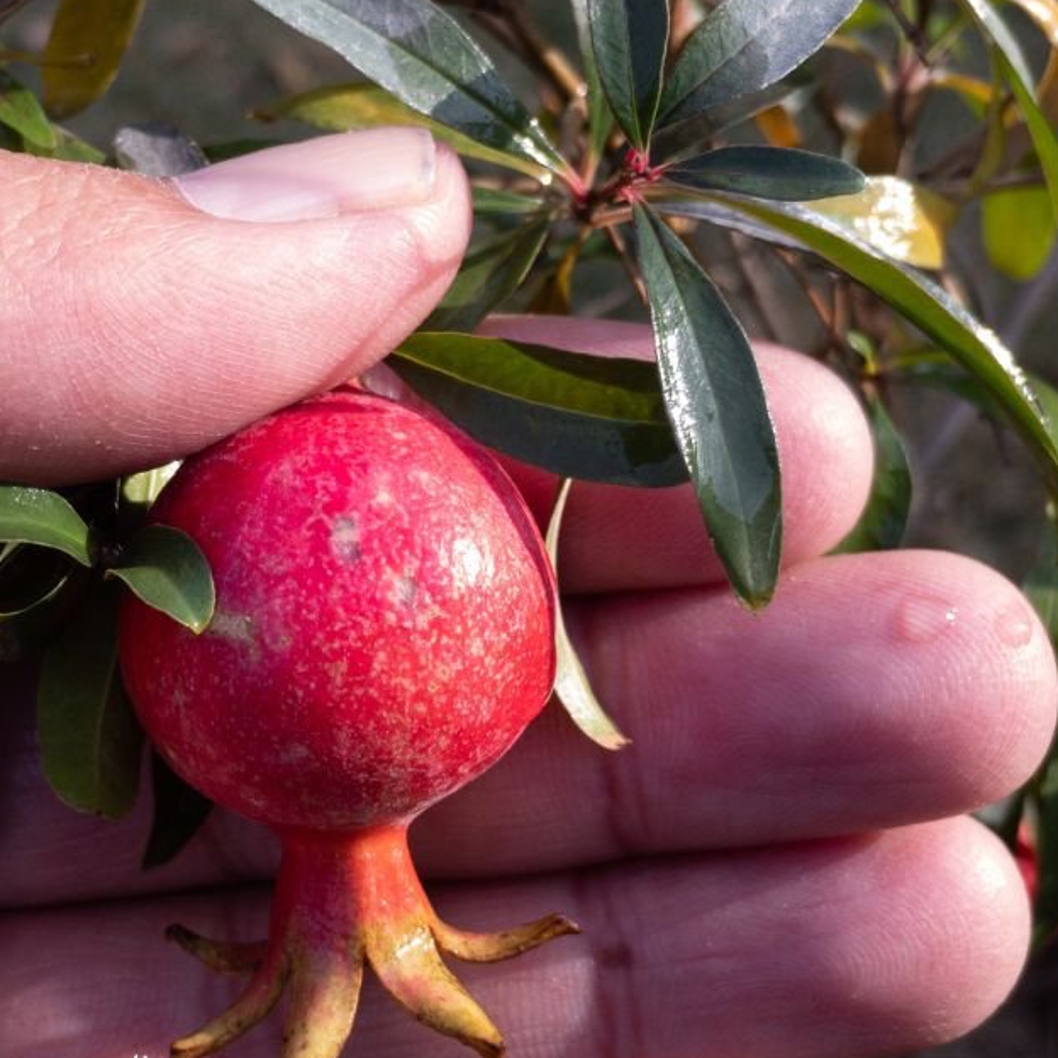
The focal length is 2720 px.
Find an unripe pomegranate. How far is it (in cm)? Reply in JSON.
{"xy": [346, 696], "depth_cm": 17.7}
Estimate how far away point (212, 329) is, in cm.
18.7
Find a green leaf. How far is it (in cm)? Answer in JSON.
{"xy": [1040, 148], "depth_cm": 19.4}
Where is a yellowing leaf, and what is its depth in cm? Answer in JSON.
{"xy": [1048, 21], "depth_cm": 20.4}
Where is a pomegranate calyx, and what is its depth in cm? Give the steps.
Pixel: (345, 943)
Endpoints: (173, 1045), (568, 918)
Apparent size = √((568 − 173)² + (1045 − 918)²) = 415 px
Real size ≈ 2.9 cm
Depth = focal length × real size ÷ apparent size = 2720 × 2.9 ÷ 415 = 19.0 cm
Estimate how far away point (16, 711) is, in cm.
22.3
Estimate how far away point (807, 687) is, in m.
0.219
